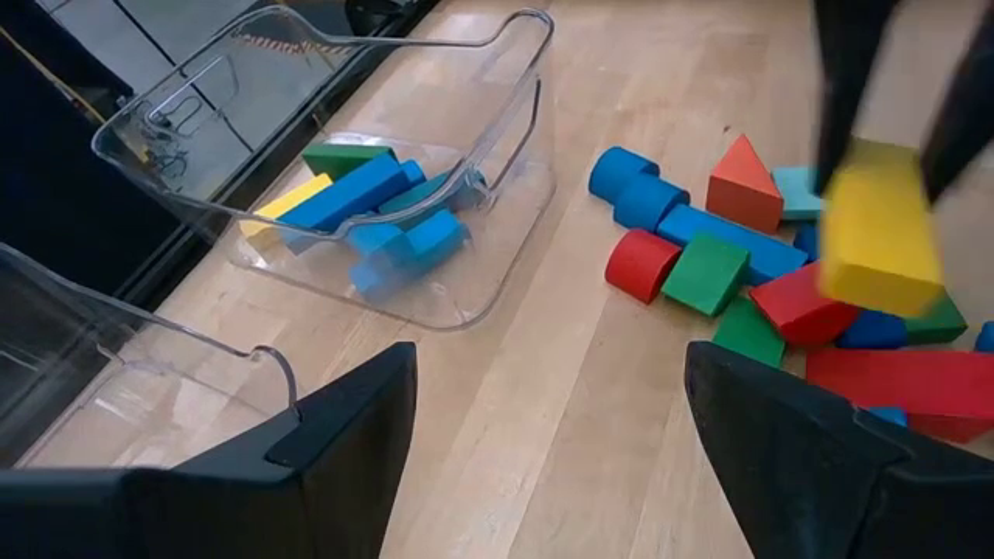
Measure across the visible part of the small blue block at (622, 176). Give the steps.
Physical size ≈ 3.3 cm
Opposite edges: (610, 202), (634, 154)
Size in pixels = √((634 - 610)² + (202 - 154)²) = 54 px
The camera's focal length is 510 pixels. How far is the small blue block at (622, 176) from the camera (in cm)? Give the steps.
Depth = focal length · physical size / size in pixels = 510 · 3.3 / 54 = 31.2 cm
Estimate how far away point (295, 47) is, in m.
0.399
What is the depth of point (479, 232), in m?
0.330
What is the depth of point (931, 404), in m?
0.196
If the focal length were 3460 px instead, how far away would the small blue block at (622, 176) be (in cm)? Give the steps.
Depth = focal length · physical size / size in pixels = 3460 · 3.3 / 54 = 211.4 cm
